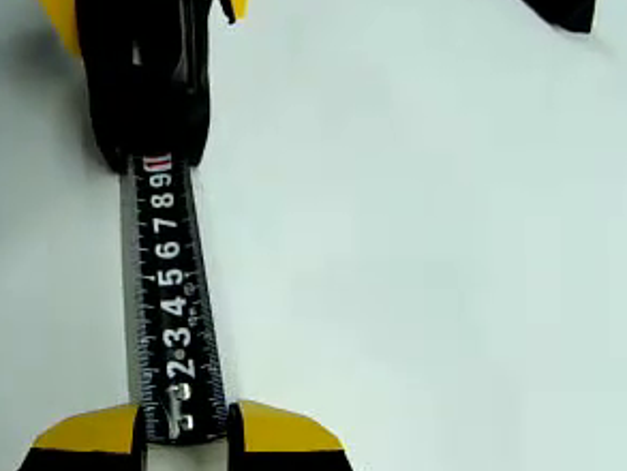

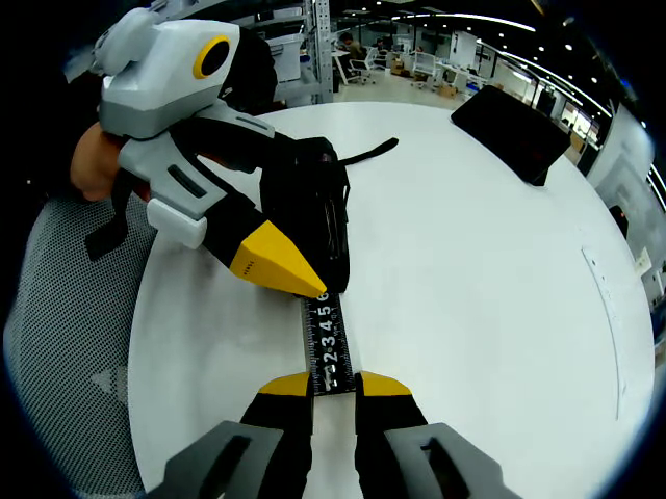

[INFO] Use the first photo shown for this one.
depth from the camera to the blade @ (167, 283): 0.14 m
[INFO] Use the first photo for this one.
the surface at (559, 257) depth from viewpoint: 0.19 m
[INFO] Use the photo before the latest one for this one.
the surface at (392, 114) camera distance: 0.21 m
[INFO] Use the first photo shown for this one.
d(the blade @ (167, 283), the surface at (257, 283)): 0.03 m
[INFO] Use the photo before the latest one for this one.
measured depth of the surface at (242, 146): 0.19 m
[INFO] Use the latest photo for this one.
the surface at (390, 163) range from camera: 0.24 m
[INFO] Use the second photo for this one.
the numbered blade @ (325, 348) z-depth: 0.11 m
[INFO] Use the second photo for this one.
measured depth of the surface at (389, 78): 2.80 m
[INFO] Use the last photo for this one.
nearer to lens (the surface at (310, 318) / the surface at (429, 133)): the surface at (310, 318)
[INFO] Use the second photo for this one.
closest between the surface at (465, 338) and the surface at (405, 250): the surface at (465, 338)
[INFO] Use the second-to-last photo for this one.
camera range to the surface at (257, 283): 0.16 m
